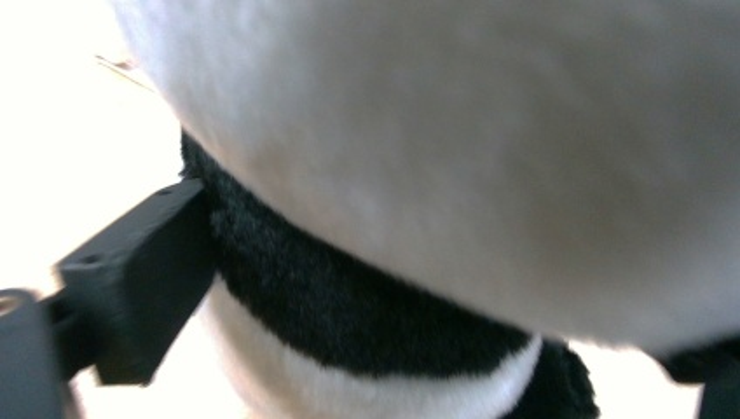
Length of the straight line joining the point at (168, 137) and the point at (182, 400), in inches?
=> Best guess: 6.3 in.
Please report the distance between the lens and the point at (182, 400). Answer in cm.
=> Its depth is about 14.7 cm.
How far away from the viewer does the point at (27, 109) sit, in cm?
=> Around 25.7 cm.
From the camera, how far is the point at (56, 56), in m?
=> I'd say 0.297 m.
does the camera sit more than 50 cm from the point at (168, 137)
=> No
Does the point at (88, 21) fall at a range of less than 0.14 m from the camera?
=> No
